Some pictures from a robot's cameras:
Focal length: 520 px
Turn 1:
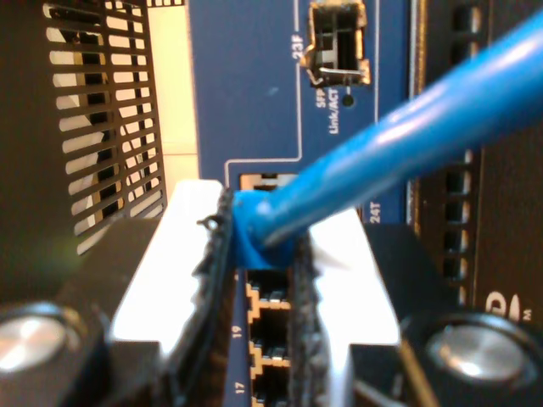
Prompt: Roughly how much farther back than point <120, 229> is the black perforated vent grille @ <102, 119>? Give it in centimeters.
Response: 29.4 cm

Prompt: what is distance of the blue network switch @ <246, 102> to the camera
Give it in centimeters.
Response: 10.4 cm

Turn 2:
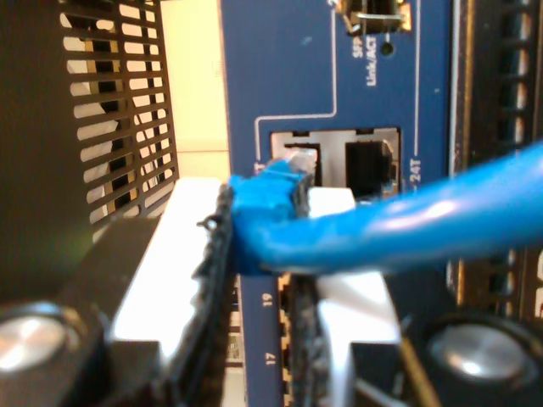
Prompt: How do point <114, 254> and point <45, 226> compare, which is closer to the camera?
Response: point <114, 254>

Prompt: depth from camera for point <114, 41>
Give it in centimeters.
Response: 37.7 cm

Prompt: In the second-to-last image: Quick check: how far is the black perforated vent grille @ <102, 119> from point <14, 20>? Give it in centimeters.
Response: 10.7 cm

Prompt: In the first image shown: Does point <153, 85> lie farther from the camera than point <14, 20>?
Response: yes

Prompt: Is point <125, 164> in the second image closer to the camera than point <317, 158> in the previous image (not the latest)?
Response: no

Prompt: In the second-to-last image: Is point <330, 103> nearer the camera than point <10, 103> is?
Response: yes

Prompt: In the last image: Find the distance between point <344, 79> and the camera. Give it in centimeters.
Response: 9.8 cm

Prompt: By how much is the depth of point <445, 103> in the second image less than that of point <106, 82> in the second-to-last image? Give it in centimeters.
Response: 29.0 cm

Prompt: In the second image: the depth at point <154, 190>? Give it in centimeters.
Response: 45.3 cm

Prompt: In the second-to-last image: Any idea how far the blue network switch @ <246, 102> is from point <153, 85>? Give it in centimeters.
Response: 41.1 cm

